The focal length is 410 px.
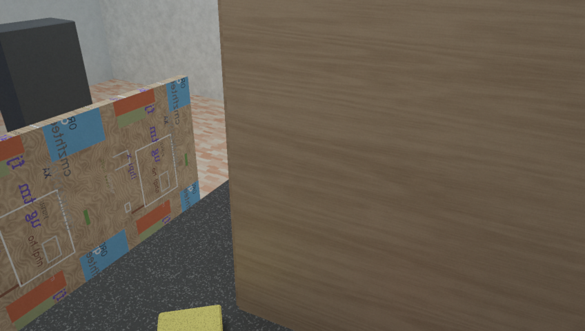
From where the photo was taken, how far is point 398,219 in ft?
1.108

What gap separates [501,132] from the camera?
276 mm

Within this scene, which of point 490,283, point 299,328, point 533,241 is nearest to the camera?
point 533,241

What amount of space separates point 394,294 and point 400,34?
0.226 meters

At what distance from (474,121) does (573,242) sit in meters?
0.110

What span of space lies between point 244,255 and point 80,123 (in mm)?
393

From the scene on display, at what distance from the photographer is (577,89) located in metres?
0.248

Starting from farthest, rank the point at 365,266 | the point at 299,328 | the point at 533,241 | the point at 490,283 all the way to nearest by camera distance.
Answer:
the point at 299,328 → the point at 365,266 → the point at 490,283 → the point at 533,241

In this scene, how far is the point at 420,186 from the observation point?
31.7 cm

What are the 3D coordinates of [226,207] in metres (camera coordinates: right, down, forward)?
(-0.105, 0.068, 0.661)

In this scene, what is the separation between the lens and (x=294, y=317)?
0.443 m

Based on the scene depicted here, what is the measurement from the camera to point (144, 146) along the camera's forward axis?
785 mm

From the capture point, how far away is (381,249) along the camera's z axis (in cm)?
35.8

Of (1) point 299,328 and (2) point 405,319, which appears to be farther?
(1) point 299,328

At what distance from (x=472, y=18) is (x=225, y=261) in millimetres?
416

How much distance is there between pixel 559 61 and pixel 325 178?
0.599 feet

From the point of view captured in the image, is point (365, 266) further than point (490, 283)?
Yes

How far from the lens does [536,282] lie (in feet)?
1.018

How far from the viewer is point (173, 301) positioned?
0.486 metres

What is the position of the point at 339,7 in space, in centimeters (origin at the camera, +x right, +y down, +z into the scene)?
(3.3, -10.9, 28.6)

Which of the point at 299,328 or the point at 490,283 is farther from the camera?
the point at 299,328

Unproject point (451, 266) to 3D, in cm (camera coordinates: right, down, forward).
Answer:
(12.9, 8.2, 33.5)

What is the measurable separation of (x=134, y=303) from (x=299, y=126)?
1.002 ft
